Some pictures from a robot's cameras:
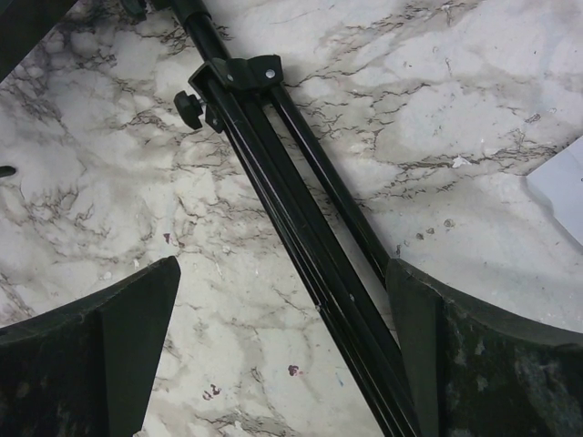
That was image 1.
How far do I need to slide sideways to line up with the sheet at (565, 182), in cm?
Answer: right 14.7 cm
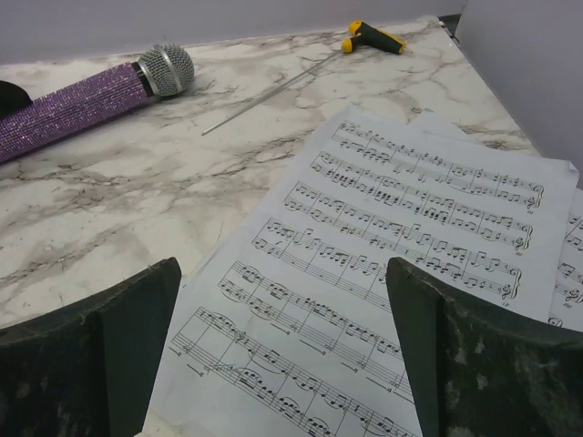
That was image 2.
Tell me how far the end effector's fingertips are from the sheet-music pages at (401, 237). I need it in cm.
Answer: 14.4 cm
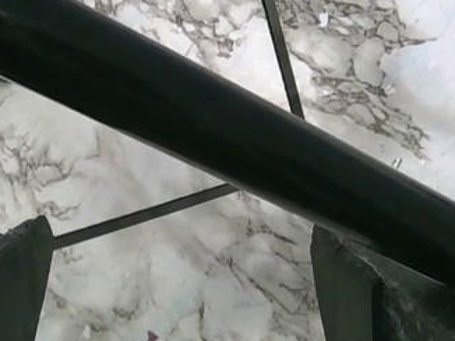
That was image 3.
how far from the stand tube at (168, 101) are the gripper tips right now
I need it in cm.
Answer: 5.6 cm
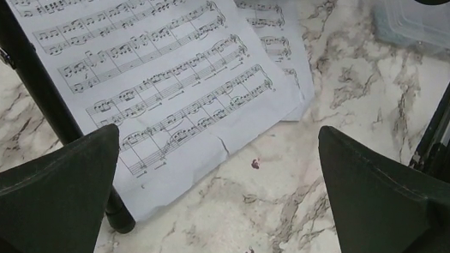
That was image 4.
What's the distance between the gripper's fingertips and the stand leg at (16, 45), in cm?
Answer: 10.6 cm
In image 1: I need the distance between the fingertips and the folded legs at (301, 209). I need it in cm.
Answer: 6.7 cm
